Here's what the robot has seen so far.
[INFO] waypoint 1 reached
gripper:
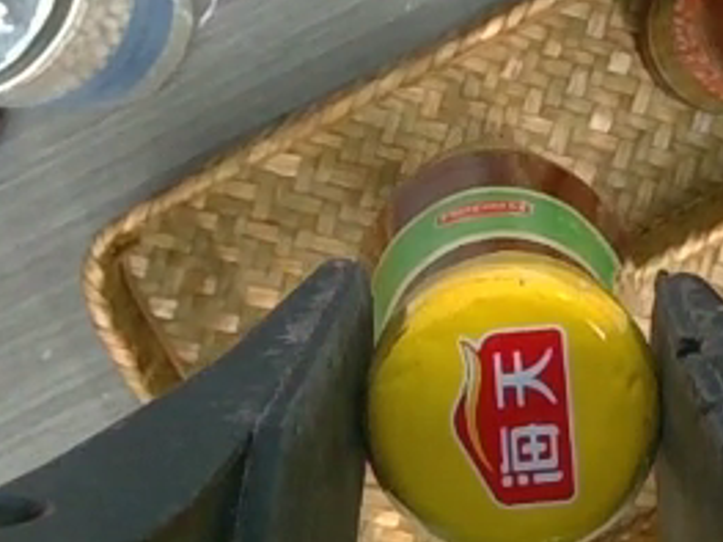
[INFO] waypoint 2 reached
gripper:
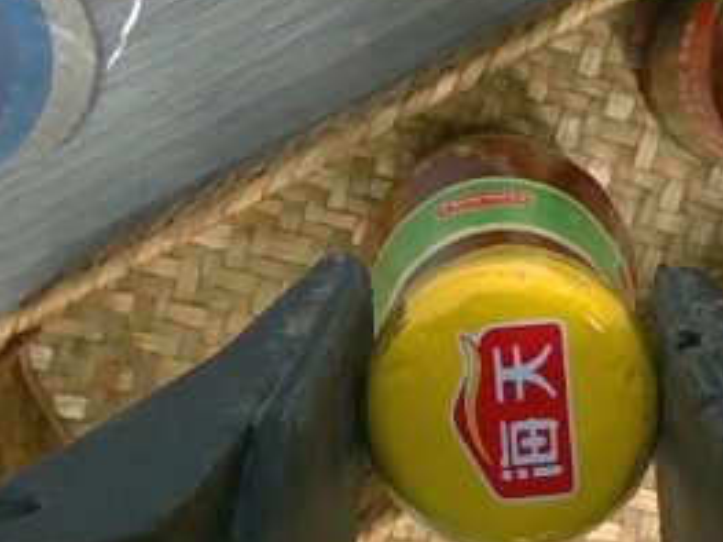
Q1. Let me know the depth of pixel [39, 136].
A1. 295 millimeters

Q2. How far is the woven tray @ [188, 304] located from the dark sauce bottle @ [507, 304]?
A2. 212 millimeters

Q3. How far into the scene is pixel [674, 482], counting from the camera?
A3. 117 millimeters

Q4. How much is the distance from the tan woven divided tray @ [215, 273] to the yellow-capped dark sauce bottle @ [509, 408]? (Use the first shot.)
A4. 273 millimeters

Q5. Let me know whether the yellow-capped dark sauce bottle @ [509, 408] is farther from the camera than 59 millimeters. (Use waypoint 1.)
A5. yes

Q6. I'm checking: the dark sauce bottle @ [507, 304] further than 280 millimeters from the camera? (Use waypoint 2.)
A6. no

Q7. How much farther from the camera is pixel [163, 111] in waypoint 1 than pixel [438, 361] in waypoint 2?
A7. 261 millimeters

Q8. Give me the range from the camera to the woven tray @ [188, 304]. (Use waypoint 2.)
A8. 330 millimeters

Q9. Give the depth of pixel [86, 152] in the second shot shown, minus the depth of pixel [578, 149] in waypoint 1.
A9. -58 millimeters

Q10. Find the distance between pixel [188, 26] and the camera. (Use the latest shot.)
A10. 319 millimeters

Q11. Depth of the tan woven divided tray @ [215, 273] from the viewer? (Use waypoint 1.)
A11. 393 millimeters

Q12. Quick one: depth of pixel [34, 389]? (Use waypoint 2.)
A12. 334 millimeters

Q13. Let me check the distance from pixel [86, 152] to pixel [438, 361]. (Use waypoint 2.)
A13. 218 millimeters

